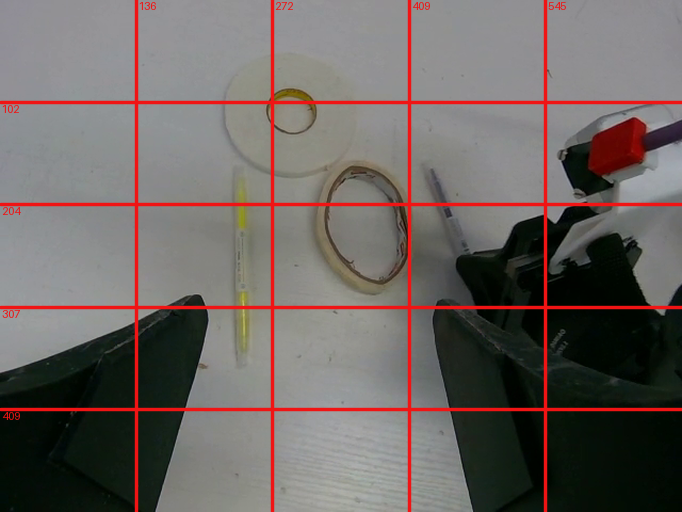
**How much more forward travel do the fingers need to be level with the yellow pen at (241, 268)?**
11.5 cm

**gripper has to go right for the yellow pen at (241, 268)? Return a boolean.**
false

